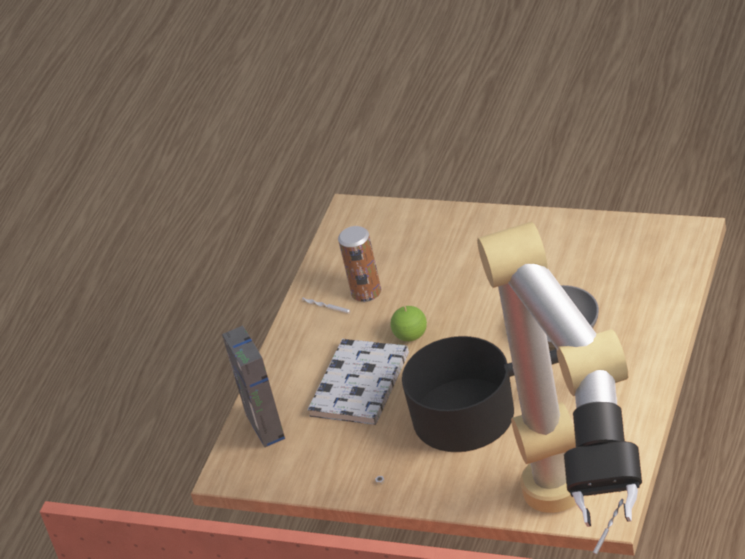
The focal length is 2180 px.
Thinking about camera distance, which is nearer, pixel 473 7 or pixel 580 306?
pixel 580 306

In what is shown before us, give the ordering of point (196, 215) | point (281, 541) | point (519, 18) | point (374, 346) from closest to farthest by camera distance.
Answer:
point (281, 541) → point (374, 346) → point (196, 215) → point (519, 18)

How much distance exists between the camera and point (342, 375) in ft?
11.79

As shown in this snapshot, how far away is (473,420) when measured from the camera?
3.39 m

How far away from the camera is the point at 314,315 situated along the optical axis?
374.4 cm

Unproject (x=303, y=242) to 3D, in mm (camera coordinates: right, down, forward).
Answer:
(-158, -84, 4966)

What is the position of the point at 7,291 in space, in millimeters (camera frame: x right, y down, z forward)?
(-840, 28, 5019)

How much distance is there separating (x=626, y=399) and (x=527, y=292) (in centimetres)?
51.9

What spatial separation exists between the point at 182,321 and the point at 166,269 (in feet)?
0.63

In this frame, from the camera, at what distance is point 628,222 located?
12.417 feet

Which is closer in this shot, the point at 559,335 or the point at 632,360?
the point at 559,335

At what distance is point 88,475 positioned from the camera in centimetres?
451.5

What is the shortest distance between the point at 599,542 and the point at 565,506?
39.1cm

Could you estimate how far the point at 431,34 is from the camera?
5.50 metres

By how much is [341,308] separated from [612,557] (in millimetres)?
785

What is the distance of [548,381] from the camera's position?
3.17 m

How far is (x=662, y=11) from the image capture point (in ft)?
17.73
